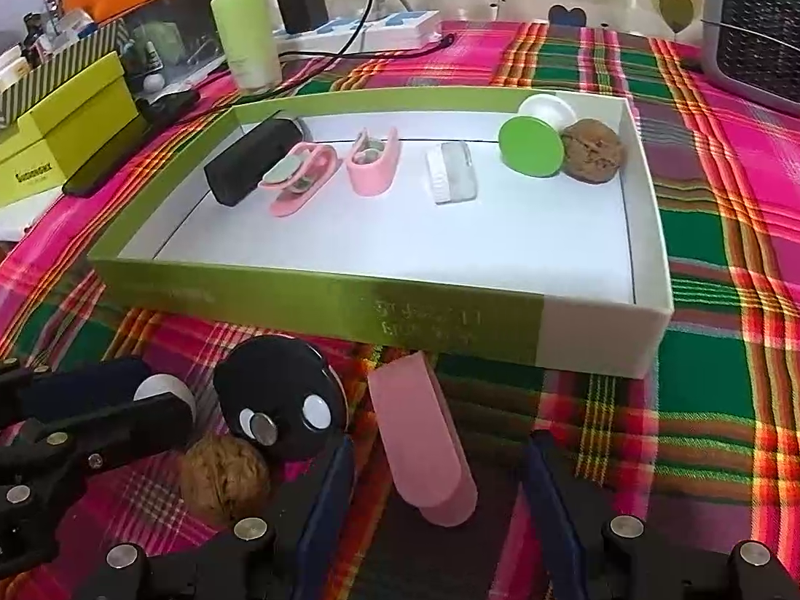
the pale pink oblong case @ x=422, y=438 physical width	0.019 m
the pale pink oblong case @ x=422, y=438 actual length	0.049 m
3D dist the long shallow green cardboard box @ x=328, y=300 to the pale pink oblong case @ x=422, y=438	0.057 m
